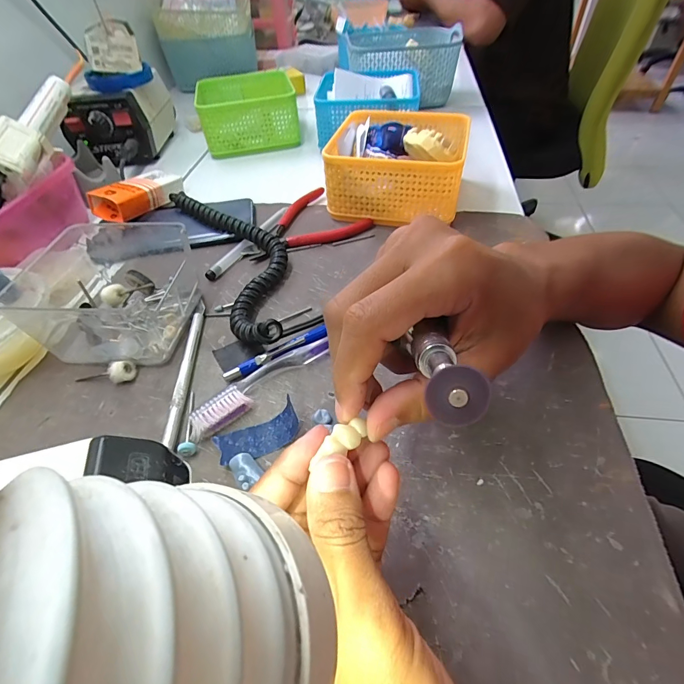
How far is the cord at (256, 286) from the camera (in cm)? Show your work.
Edge pixels: (183, 192), (253, 344)
Physical size across the view ≈ 15.0 cm
Size in pixels = sqrt((253 - 183)^2 + (344 - 192)^2) = 167 px
Focal length ≈ 380 px
Distance from the camera = focal length * physical size / size in pixels = 380 * 15.0 / 167 = 34.1 cm
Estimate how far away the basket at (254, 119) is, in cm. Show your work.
Edge pixels: (199, 119), (297, 105)
Physical size across the view ≈ 14.1 cm
Size in pixels = sqrt((297 - 199)^2 + (119 - 105)^2) = 99 px
Distance from the camera = focal length * physical size / size in pixels = 380 * 14.1 / 99 = 54.1 cm
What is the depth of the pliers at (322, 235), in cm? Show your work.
Edge pixels: (275, 233), (373, 223)
Physical size across the view ≈ 9.8 cm
Size in pixels = sqrt((373 - 275)^2 + (233 - 223)^2) = 99 px
Distance from the camera = focal length * physical size / size in pixels = 380 * 9.8 / 99 = 37.6 cm
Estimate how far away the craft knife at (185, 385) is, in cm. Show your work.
Edge pixels: (203, 301), (168, 448)
Physical size across the view ≈ 10.7 cm
Size in pixels = sqrt((203 - 168)^2 + (448 - 301)^2) = 151 px
Distance from the camera = focal length * physical size / size in pixels = 380 * 10.7 / 151 = 26.9 cm
